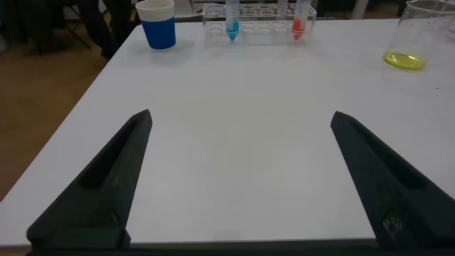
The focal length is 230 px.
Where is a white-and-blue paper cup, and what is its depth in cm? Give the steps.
Pixel: (155, 10)
Edges: (142, 25), (174, 23)
Size in pixels = sqrt((174 - 142)**2 + (25 - 23)**2) = 32 px
Real size ~ 6.4 cm
Distance from the camera = focal length * real size / size in pixels = 230 * 6.4 / 32 = 46.0 cm
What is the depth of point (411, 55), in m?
0.411
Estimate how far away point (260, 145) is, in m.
0.302
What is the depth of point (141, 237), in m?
0.218
